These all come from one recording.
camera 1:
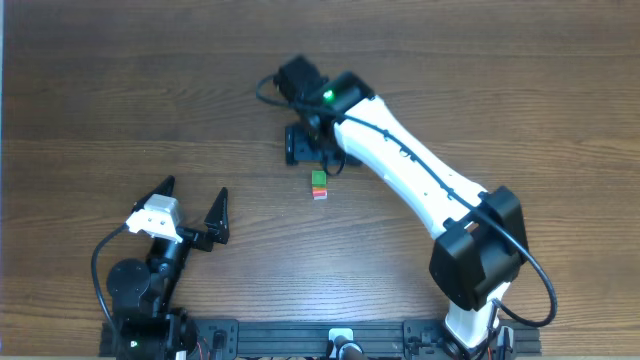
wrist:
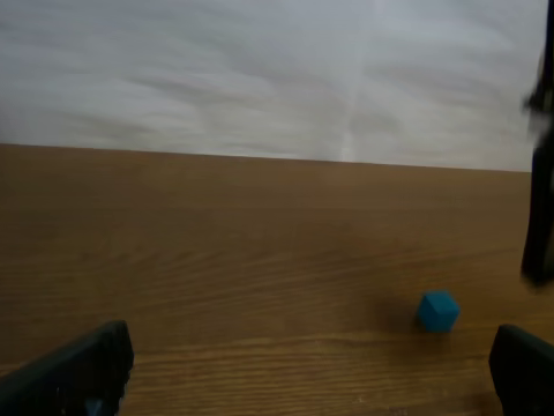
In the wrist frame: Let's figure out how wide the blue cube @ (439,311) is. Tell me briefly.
Close to 1.5 inches.
